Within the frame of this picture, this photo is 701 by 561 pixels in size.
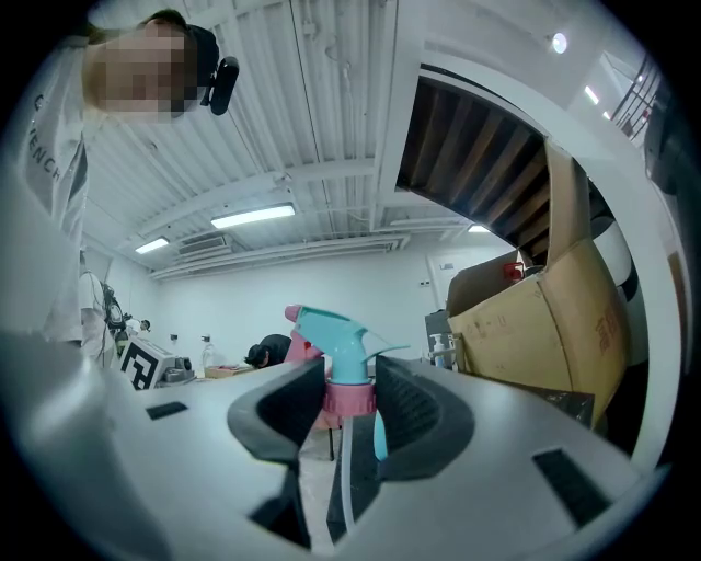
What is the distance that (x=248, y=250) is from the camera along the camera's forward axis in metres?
3.096

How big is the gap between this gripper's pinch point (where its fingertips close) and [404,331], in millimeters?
2766

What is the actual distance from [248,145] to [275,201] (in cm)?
86.0

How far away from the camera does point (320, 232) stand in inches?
115.71

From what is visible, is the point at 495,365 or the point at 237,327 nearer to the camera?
the point at 495,365

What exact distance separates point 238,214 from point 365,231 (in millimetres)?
2093

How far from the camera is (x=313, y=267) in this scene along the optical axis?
2987 mm

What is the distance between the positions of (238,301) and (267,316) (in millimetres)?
724

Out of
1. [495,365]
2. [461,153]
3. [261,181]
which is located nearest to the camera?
[495,365]

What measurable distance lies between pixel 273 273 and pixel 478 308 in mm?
3145

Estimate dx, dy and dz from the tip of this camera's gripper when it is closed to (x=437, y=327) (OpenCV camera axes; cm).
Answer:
(70.5, 32.4, 109.9)

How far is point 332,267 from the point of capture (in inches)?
117.30

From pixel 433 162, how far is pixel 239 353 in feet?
13.239

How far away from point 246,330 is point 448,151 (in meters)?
3.829

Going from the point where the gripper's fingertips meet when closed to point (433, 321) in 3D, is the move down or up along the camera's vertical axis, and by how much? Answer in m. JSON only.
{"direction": "down", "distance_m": 0.299}

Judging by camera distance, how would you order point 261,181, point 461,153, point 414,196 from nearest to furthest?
point 461,153, point 261,181, point 414,196

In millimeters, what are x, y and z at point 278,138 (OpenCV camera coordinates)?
(-720, -1425, 1287)

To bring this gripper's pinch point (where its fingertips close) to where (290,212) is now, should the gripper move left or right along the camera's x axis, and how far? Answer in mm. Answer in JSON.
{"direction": "left", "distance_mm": 715}

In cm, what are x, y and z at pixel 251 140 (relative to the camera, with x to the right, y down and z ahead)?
(-101.1, -142.5, 124.0)

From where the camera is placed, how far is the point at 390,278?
2891 millimetres

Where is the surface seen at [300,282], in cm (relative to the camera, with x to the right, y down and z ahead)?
(-89.3, 4.0, 290.5)

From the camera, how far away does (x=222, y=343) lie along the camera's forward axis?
8.343ft

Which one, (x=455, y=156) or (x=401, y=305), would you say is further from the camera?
(x=401, y=305)

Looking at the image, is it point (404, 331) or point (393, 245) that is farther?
point (393, 245)

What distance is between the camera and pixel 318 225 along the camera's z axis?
8.950ft

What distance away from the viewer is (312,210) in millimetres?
2199

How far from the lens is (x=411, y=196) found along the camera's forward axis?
197.0cm
